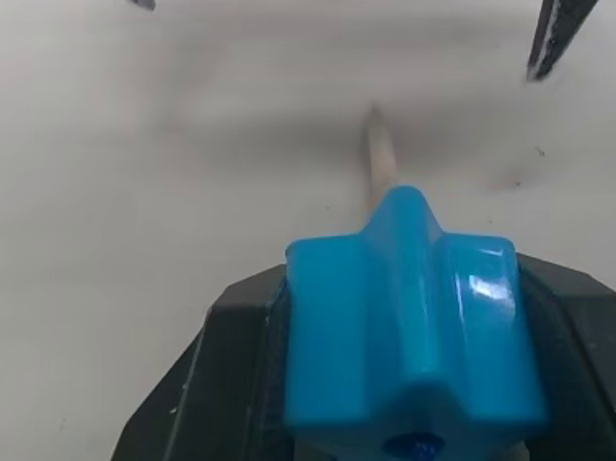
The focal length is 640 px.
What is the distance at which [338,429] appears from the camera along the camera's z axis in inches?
2.87

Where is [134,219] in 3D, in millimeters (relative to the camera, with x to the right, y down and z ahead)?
(-33, -2, 125)

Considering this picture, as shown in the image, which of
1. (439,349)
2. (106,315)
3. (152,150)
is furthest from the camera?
(152,150)

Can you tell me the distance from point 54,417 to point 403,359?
57 mm

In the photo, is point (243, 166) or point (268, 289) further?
point (243, 166)

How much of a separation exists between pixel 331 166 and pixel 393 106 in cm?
2.4

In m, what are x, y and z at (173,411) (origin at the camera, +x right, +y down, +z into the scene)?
(-0.013, 0.018, 0.066)

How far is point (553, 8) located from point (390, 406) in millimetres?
72

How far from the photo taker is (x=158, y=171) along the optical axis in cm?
13.4

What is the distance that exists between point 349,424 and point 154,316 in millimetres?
48

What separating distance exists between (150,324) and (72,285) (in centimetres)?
1.7

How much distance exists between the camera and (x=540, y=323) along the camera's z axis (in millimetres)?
75

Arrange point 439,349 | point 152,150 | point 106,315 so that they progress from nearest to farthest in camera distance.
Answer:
1. point 439,349
2. point 106,315
3. point 152,150

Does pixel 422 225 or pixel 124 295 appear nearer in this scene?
pixel 422 225

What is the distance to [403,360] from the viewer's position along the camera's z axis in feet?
0.23

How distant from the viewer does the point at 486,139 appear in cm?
13.5

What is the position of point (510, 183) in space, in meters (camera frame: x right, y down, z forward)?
(0.040, -0.009, 0.126)

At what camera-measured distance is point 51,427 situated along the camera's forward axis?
0.10m

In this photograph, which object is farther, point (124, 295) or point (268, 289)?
point (124, 295)

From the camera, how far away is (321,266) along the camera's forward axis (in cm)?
8.8

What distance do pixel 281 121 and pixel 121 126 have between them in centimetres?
3.5

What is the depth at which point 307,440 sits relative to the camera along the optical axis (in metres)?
0.08

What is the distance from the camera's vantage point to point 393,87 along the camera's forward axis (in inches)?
5.88
